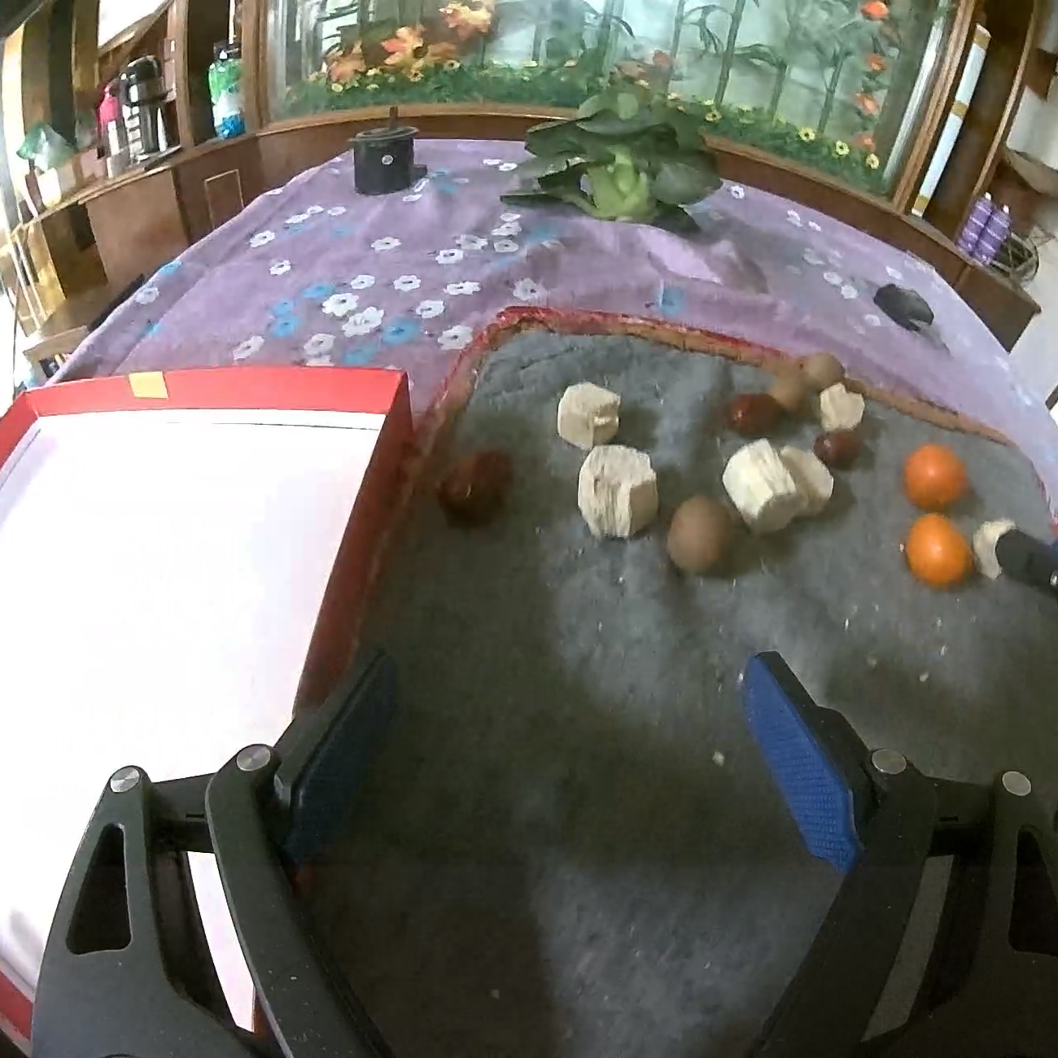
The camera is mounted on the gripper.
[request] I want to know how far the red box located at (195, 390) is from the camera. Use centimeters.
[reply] 16.5 cm
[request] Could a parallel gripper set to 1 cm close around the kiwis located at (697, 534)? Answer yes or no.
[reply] no
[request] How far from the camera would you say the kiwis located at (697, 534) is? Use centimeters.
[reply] 15.4 cm
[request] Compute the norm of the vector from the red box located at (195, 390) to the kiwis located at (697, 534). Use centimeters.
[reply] 21.0 cm
